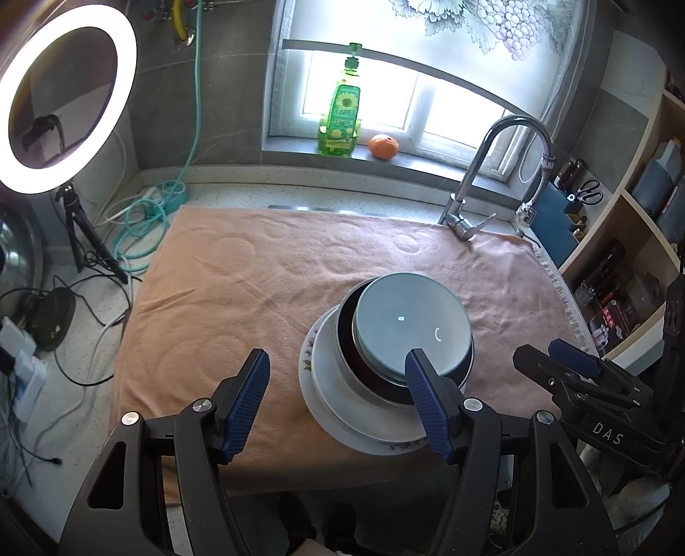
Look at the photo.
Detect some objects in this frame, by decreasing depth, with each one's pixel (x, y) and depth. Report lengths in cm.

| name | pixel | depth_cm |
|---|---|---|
| orange fruit | [382, 146] | 57.7 |
| chrome faucet | [451, 216] | 53.3 |
| green dish soap bottle | [338, 131] | 52.3 |
| brown towel | [221, 285] | 35.4 |
| white plate | [320, 411] | 24.8 |
| light blue bowl | [397, 314] | 24.0 |
| white plate | [370, 415] | 23.0 |
| dark bowl | [376, 383] | 20.1 |

